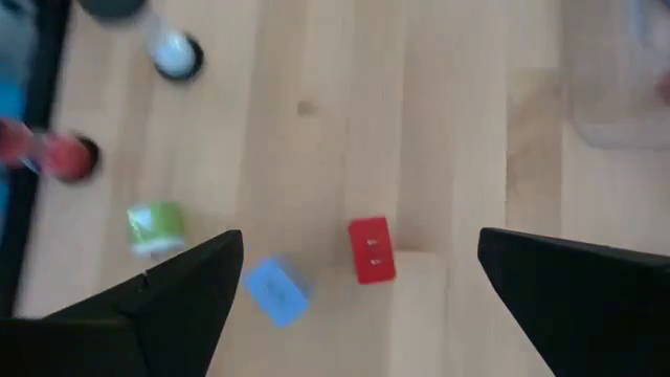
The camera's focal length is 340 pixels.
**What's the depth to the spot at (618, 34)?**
Roughly 30.7 centimetres.

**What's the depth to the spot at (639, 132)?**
Roughly 29.6 centimetres.

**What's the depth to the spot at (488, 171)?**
Roughly 29.8 centimetres.

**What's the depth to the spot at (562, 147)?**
Roughly 29.8 centimetres.

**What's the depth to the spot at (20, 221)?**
Roughly 30.8 centimetres.

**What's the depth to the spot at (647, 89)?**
Roughly 30.0 centimetres.

